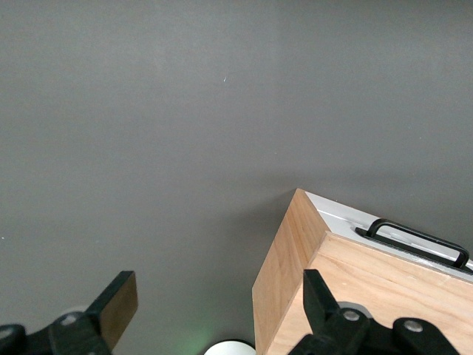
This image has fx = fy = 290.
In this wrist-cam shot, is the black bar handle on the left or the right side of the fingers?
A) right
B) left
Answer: A)
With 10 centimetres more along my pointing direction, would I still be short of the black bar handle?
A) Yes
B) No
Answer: A)
